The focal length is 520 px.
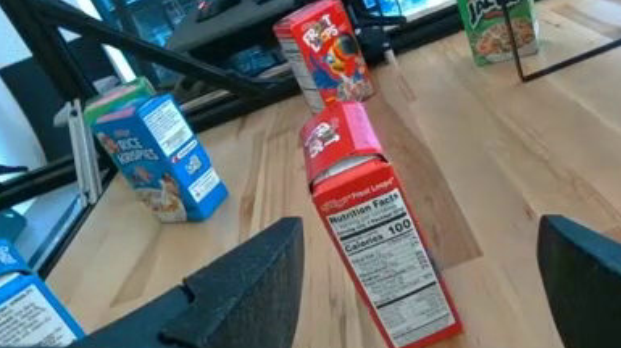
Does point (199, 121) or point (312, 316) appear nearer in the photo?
point (312, 316)

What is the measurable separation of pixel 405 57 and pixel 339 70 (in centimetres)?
14.7

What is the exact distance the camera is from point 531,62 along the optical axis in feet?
1.762

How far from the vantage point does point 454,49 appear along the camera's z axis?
658 mm

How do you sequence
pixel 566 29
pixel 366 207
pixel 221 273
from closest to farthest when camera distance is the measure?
pixel 221 273, pixel 366 207, pixel 566 29

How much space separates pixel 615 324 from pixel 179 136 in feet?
1.543

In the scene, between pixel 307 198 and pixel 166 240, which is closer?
pixel 307 198

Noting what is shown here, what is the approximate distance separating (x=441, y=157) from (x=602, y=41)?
0.774 ft

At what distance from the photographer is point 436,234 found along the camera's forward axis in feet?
1.204

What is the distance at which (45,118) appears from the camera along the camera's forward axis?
375.0 cm

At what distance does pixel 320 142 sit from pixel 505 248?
0.494 ft

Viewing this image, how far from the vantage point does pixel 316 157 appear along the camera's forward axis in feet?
0.822

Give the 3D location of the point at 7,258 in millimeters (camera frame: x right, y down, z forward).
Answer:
(-157, 44, 298)

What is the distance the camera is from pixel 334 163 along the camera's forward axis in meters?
0.239

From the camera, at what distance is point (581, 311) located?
8.2 centimetres

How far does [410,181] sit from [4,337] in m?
0.293

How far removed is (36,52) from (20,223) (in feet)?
0.893

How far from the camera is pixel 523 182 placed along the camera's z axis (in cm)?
37.4

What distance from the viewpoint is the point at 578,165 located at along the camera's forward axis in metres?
0.362

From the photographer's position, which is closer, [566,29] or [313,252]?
[313,252]

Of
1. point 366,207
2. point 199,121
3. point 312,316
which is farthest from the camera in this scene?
point 199,121

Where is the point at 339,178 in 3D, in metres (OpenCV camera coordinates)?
(0.014, 0.002, 0.235)

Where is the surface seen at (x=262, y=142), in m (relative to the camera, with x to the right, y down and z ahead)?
(-0.056, -0.039, 0.650)
